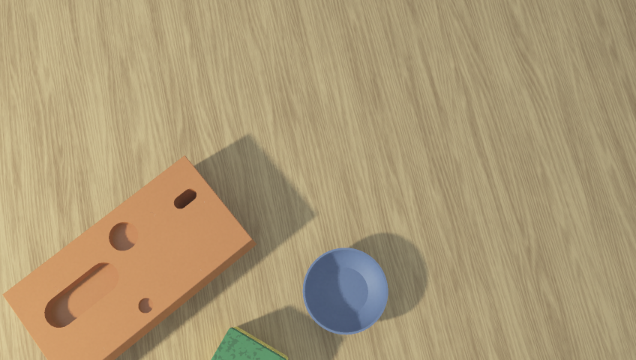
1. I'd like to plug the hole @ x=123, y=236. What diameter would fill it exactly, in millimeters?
27
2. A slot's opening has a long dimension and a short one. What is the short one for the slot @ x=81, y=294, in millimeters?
29
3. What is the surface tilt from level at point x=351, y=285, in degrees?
0
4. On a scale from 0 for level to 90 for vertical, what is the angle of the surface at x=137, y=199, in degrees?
0
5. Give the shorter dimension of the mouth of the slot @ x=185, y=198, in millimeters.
13
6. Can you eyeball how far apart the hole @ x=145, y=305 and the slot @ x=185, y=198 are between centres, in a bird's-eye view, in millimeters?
104
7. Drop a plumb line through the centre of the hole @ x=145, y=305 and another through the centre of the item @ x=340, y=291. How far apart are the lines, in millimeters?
184
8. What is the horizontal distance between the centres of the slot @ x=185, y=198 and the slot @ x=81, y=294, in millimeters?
127
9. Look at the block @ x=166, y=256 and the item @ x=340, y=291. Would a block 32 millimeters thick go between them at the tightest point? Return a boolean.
True
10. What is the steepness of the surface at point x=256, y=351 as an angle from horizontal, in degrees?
0
